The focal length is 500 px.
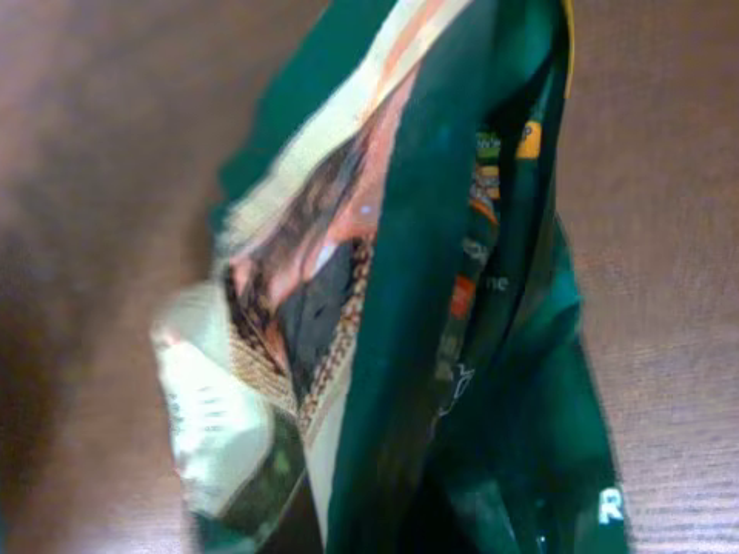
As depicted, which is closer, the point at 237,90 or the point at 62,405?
the point at 237,90

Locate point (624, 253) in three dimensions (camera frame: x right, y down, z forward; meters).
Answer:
(0.099, -0.009, 0.193)

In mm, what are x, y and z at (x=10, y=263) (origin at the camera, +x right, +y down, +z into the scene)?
(-229, -8, 317)

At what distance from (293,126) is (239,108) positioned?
38 mm

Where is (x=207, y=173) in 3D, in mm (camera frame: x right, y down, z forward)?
(-85, -55, 263)

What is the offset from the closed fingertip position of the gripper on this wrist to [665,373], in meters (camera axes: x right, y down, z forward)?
(0.112, 0.002, 0.093)

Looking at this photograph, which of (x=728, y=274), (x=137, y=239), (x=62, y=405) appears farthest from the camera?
(x=62, y=405)

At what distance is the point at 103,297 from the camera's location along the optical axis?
289 millimetres

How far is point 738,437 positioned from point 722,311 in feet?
0.15

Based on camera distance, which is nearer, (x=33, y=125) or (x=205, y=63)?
(x=205, y=63)

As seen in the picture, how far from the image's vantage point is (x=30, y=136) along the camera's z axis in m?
0.31

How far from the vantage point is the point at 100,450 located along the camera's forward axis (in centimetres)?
29.0

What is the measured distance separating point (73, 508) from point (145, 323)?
126 mm

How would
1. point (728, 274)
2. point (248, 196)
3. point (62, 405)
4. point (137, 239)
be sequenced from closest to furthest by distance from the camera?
1. point (728, 274)
2. point (248, 196)
3. point (137, 239)
4. point (62, 405)

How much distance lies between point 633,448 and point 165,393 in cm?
22.7

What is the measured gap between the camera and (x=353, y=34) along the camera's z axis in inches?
9.02

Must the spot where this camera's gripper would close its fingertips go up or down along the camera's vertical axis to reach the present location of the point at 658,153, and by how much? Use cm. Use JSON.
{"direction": "up", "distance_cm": 8.2}

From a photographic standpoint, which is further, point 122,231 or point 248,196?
point 122,231

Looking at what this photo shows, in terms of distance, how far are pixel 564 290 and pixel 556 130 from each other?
65mm

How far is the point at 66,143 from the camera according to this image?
0.983 ft

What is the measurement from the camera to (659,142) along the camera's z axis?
18.9 cm

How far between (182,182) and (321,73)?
96mm

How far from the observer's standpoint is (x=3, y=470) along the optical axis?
0.32 m

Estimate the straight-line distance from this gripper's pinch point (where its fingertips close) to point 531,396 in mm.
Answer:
121

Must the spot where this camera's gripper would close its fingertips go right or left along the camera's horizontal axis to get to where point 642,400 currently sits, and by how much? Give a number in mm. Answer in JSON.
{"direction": "right", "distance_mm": 105}

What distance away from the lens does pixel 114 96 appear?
0.29 m

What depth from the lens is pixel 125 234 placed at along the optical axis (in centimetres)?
28.3
